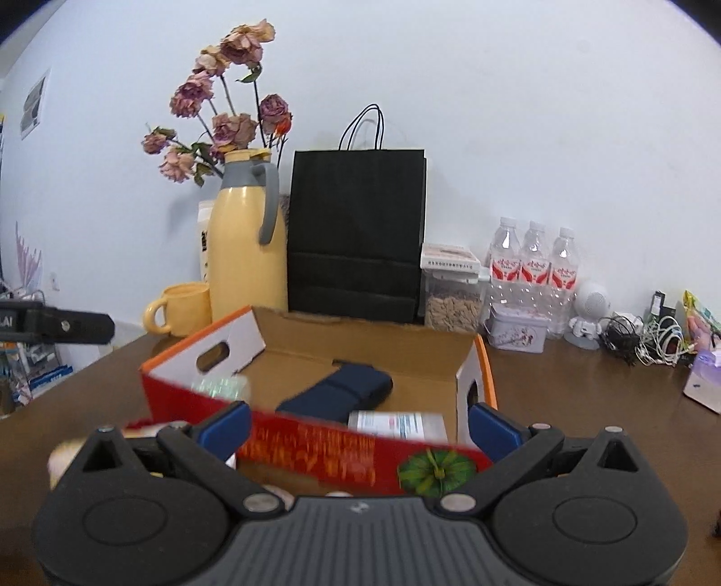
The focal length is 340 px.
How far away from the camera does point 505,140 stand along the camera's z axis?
55.4 centimetres

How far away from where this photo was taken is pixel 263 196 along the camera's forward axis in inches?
19.21

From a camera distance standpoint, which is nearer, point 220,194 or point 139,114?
point 220,194

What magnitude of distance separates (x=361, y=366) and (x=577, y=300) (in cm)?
47.6

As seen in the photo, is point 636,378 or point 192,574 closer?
point 192,574

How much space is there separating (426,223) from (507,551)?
0.668 m

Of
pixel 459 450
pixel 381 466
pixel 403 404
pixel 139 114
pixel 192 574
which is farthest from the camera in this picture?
pixel 139 114

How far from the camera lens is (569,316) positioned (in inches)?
23.63

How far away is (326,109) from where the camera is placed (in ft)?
2.029

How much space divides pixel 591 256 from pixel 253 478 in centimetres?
71.9

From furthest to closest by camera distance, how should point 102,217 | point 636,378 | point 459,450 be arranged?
point 102,217
point 636,378
point 459,450

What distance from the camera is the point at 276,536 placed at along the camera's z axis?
46 millimetres

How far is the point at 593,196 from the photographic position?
0.537m

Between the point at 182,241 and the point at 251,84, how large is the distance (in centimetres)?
45.9

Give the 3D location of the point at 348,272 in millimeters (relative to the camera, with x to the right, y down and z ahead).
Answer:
(-25, -96, 609)

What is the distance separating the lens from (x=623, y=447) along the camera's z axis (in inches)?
2.61

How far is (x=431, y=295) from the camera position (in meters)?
0.577

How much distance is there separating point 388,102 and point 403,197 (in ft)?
0.821

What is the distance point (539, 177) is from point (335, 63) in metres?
0.504

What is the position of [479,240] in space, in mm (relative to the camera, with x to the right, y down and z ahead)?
(240, -171, 637)

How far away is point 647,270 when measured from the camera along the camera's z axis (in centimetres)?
54.2

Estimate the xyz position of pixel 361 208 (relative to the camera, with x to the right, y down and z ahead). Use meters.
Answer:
(-0.001, -0.207, 0.572)

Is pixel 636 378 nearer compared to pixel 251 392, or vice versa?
pixel 251 392
